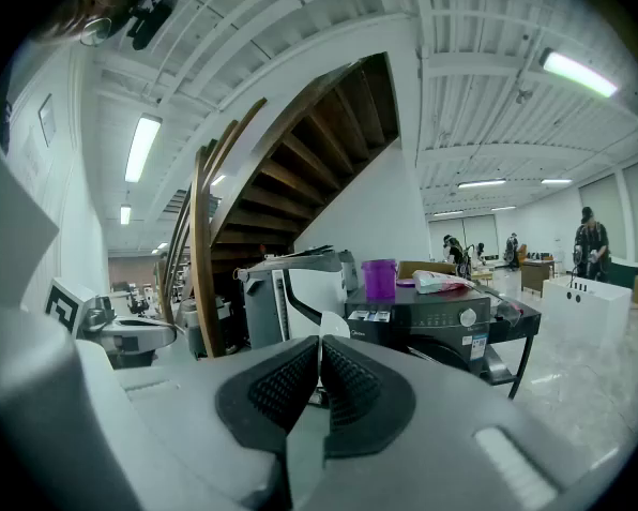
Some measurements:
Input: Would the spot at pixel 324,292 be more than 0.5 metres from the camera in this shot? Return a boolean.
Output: True
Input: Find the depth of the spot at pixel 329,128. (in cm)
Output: The spot at pixel 329,128 sits 126.6 centimetres from the camera.
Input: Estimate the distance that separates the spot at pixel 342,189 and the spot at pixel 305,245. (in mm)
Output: A straight line from the spot at pixel 342,189 to the spot at pixel 305,245 would be 946 millimetres long.
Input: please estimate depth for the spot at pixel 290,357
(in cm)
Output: The spot at pixel 290,357 is at a depth of 7.5 centimetres.
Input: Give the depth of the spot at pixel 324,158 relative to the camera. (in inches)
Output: From the lens, the spot at pixel 324,158 is about 61.4 inches away.
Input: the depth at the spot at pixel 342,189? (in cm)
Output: The range from the camera to the spot at pixel 342,189 is 205.4 centimetres.
